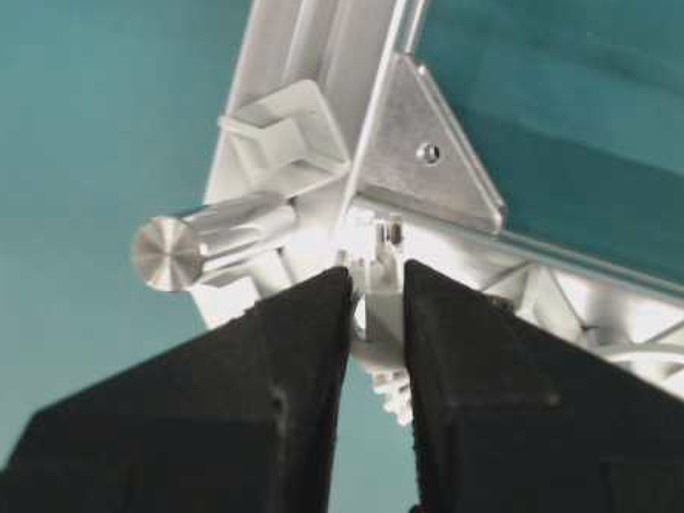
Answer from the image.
What's the range from the camera to the point at (247, 393) in inches? A rough figure will do. Don't use digits.
Answer: four inches
Quick one: how much further out is the point at (210, 122) than the point at (670, 410) in inches? A rough figure will do. Don't use digits.
Answer: six inches
Compare the depth of the point at (63, 67) and the point at (278, 197); which is closer to the camera?
Answer: the point at (278, 197)
Work out how far the point at (19, 157) is from the camera's viewpoint. (in inches) A rough figure will do. Don't use digits.
Answer: ten inches
From the camera, how far is the point at (219, 433) in inches? A rough figure will do. Don't use digits.
Answer: three inches
Give me the direct distance from the point at (247, 393) to the point at (278, 197). (in inches) A rough figure will do. Don't use digits.
Answer: four inches
